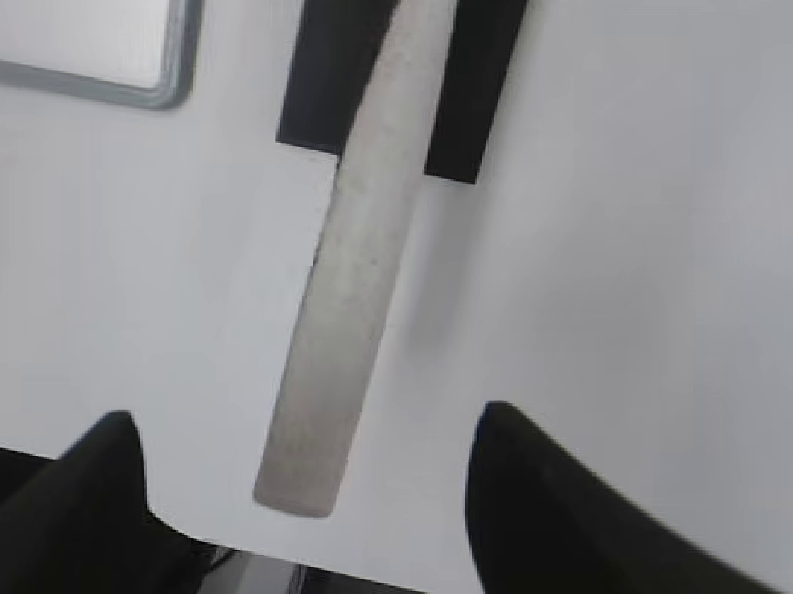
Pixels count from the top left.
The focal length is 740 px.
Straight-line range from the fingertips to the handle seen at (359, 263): 48 mm.
